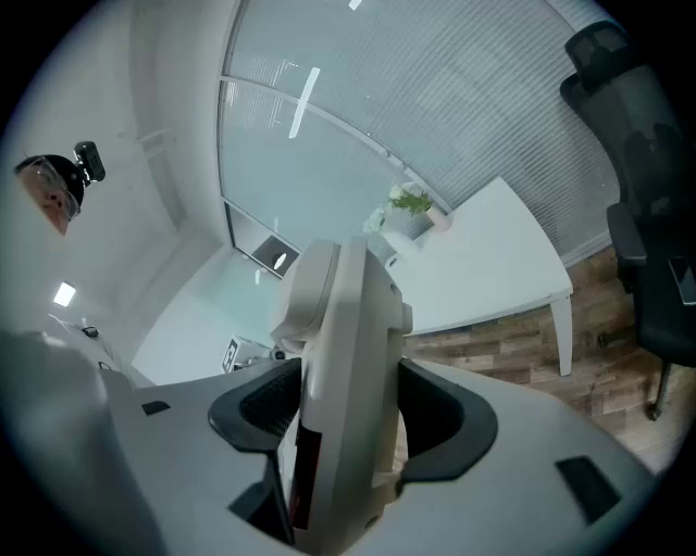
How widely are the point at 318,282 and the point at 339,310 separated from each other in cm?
1.9

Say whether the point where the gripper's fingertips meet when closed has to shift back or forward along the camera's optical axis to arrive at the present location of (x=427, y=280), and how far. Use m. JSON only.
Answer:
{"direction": "forward", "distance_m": 0.443}

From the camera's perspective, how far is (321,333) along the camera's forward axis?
8.0 cm

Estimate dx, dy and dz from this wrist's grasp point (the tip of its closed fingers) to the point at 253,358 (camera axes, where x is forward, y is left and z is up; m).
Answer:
(0.104, 0.134, -0.071)

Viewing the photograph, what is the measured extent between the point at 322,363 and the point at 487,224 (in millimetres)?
593

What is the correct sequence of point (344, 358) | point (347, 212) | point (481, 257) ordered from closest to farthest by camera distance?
1. point (344, 358)
2. point (481, 257)
3. point (347, 212)

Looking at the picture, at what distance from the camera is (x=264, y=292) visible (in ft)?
6.57

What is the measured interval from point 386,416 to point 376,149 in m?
0.86

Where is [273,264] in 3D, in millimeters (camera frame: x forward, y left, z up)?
(2227, 1067, 173)

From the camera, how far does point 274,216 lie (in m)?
1.24

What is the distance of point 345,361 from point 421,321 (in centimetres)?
45.7

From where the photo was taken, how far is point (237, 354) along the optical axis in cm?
19.5

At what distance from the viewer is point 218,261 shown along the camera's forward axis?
72.92 inches

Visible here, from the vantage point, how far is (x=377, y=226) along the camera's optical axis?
662 millimetres

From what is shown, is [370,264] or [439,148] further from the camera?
[439,148]

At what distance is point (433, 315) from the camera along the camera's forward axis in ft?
1.42

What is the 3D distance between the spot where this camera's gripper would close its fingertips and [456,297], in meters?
0.42

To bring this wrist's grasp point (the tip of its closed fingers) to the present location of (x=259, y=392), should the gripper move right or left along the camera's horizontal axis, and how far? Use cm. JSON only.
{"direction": "left", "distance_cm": 3.3}

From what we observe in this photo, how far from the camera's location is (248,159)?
897 millimetres

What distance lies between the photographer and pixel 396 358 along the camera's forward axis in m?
0.10

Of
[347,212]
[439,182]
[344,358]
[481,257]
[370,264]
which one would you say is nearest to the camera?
[344,358]

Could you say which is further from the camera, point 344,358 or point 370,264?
point 370,264

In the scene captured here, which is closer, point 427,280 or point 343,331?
point 343,331

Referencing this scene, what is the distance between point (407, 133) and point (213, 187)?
1.68 m

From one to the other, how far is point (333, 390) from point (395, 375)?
0.05 metres

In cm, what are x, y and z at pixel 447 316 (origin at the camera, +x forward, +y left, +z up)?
(38.6, -26.1, -10.5)

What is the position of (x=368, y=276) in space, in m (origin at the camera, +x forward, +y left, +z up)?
(0.093, -0.012, 0.000)
